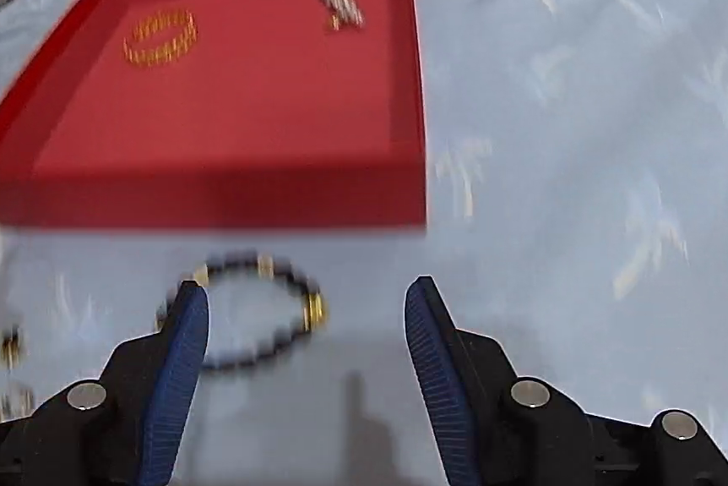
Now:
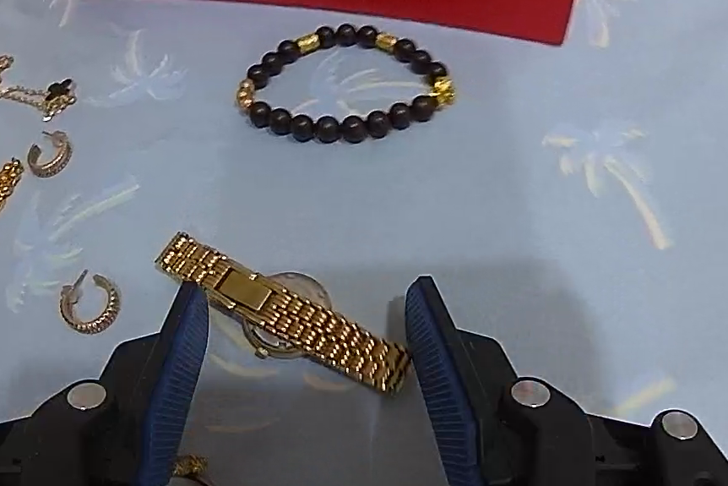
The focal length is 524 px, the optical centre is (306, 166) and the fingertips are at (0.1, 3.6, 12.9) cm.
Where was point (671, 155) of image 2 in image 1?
[539, 328]
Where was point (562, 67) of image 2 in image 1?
[428, 259]
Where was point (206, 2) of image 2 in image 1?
[113, 236]
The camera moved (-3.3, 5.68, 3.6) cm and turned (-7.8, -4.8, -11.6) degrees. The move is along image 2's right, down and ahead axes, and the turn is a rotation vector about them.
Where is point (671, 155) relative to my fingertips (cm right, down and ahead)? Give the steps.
Match in image 1: (539, 328)
Lens distortion: too large to triangulate
Depth by eye ≈ 14.6 cm
Right of the camera ≈ 12.4 cm
Down from the camera ≈ -0.4 cm
From the fingertips = (right, down, depth) − fingertips = (12.4, -0.4, 14.6) − (0.1, 3.6, 12.9) = (12.3, -4.0, 1.7) cm
Between the fingers? no
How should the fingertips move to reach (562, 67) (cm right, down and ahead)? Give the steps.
Match in image 1: (428, 259)
Lens distortion: too large to triangulate
Depth by eye ≈ 17.7 cm
Right of the camera ≈ 9.6 cm
Down from the camera ≈ -3.7 cm
From the fingertips = (right, down, depth) − fingertips = (9.6, -3.7, 17.7) − (0.1, 3.6, 12.9) = (9.5, -7.3, 4.8) cm
Between the fingers? no
